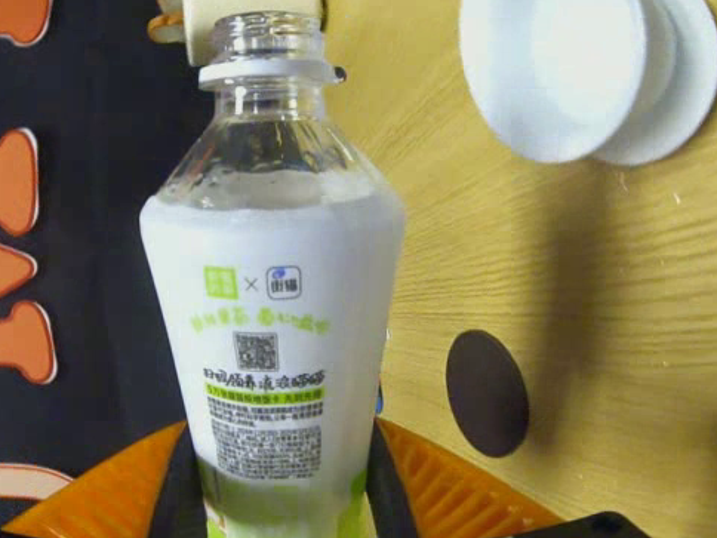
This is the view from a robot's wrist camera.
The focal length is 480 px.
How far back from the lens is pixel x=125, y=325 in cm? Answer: approx. 52.5 cm
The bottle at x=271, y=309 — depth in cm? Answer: approx. 8.5 cm
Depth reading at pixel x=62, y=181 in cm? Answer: approx. 51.5 cm
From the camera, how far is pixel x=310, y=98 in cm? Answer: approx. 9.3 cm
